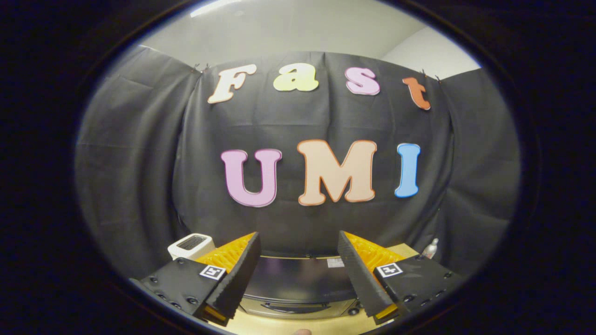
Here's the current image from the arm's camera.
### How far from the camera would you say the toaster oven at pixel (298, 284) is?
284 millimetres.

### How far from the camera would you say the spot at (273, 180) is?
634 millimetres.

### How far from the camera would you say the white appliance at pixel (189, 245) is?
402 millimetres.

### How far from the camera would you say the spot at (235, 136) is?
642 millimetres.

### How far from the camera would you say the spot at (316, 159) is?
622 millimetres.

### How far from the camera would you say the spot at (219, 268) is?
63 millimetres.

